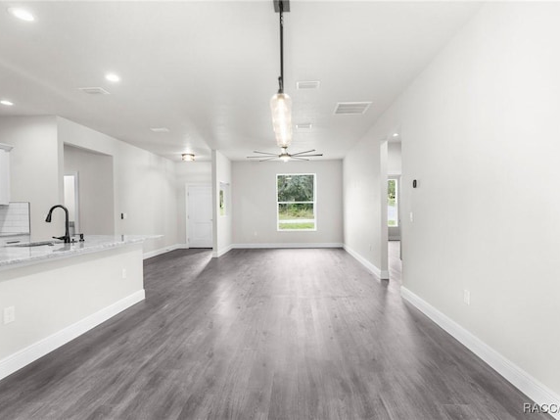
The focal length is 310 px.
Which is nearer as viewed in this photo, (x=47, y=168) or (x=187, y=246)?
(x=47, y=168)

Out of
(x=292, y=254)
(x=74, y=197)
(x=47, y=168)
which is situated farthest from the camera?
(x=292, y=254)

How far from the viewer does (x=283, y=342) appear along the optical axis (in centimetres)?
278

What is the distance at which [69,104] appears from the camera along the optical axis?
4.42 m

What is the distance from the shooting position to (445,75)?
2.91 metres

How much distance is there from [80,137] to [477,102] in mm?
6038

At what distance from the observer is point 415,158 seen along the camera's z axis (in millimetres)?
3675

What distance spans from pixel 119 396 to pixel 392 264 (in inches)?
217

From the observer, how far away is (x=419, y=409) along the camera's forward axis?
1815mm

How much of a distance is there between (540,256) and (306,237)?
25.7 ft

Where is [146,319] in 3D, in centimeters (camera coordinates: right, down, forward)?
(-148, 122, 341)

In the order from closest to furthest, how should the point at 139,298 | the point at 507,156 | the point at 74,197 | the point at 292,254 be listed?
1. the point at 507,156
2. the point at 139,298
3. the point at 74,197
4. the point at 292,254

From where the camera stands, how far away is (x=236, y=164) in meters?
9.65

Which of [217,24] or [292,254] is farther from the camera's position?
[292,254]

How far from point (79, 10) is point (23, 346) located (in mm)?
2658

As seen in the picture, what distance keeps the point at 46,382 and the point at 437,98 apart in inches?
163

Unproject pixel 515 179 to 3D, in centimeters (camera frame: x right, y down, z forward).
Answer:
(156, -20, 201)

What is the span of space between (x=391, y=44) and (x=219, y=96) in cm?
224

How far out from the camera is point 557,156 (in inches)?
66.3

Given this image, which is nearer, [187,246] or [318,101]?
[318,101]

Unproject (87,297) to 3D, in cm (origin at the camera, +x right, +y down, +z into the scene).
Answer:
(-198, 90, 316)

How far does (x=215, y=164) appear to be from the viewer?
25.4ft

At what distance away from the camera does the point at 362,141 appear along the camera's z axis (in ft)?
21.5
